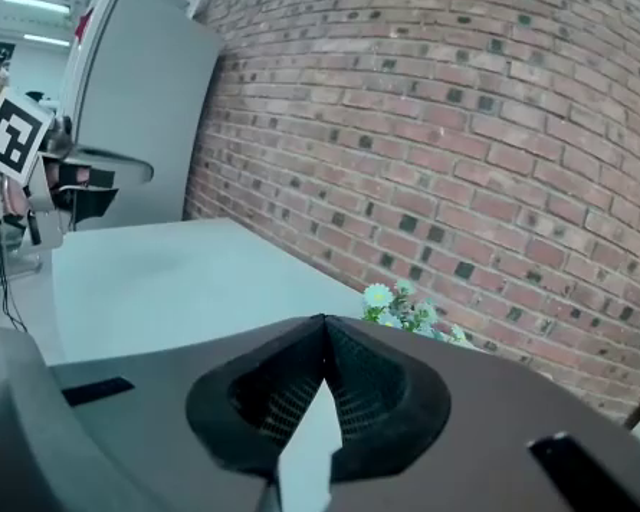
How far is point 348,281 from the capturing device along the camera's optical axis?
25.76 inches

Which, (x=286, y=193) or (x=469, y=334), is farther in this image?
(x=286, y=193)

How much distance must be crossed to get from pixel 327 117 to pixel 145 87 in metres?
0.689

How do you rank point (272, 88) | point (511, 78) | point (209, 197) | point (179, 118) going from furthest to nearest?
point (209, 197) > point (179, 118) > point (272, 88) > point (511, 78)

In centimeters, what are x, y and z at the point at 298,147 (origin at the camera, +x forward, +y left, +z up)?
(63.2, 7.2, 34.4)

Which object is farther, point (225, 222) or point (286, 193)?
point (225, 222)

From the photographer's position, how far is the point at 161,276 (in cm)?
42.1

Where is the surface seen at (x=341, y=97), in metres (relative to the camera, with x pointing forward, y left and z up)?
(0.519, -0.061, 0.456)

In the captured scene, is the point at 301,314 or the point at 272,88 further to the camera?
the point at 272,88

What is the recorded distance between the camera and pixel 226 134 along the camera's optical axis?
0.786m

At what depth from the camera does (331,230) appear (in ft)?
2.111

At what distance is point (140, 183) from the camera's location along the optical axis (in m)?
0.196

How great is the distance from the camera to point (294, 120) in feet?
2.018

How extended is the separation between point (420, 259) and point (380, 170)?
0.257 meters

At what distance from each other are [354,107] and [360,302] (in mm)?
544

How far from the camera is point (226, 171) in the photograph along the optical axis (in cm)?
82.7

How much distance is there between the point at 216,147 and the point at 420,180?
0.849 metres

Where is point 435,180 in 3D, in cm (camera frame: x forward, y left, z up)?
(46.5, -28.2, 17.7)

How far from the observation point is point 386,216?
0.550 meters

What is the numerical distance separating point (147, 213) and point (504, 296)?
1280 mm

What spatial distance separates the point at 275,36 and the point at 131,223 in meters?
0.957

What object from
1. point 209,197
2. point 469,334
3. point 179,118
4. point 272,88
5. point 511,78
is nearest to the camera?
point 511,78

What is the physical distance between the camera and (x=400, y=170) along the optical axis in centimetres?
50.1
